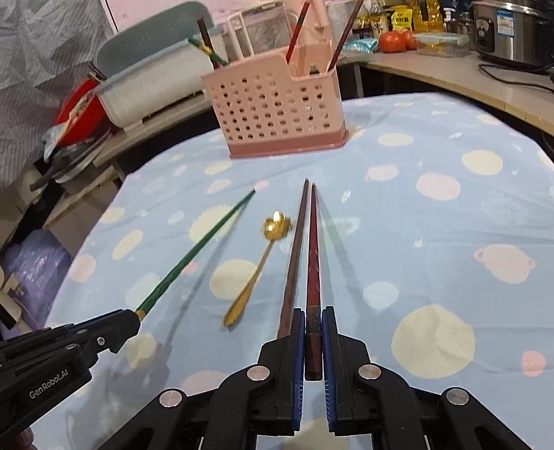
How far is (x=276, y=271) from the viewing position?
0.232 m

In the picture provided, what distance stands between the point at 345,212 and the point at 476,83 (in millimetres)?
449

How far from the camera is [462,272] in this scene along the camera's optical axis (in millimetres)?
173

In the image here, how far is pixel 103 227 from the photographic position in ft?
1.313

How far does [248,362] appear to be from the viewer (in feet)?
0.577

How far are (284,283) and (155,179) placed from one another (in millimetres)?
387

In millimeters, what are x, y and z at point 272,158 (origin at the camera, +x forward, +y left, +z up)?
(405, 7, 97)

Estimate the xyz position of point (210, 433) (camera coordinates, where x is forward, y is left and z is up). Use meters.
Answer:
(0.050, 0.017, -0.046)

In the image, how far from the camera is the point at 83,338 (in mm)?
118

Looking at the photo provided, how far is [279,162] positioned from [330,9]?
963 mm

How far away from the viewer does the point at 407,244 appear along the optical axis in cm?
21.1

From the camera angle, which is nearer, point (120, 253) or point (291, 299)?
point (291, 299)

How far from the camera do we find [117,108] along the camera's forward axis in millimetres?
676

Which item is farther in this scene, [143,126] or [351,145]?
[143,126]

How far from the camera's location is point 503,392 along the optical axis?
0.329 feet

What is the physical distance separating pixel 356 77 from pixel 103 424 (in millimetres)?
910

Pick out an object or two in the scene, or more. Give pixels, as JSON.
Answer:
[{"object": "dark red chopstick", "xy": [313, 256]}]
